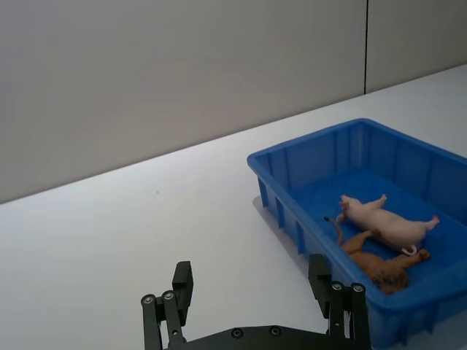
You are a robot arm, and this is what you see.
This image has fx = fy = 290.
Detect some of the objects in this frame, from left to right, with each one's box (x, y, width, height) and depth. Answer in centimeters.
blue plastic bin: [247, 120, 220, 228]; 38.7 cm
brown lion figurine: [325, 217, 106, 78]; 21.9 cm
pink pig figurine: [336, 195, 103, 60]; 25.8 cm

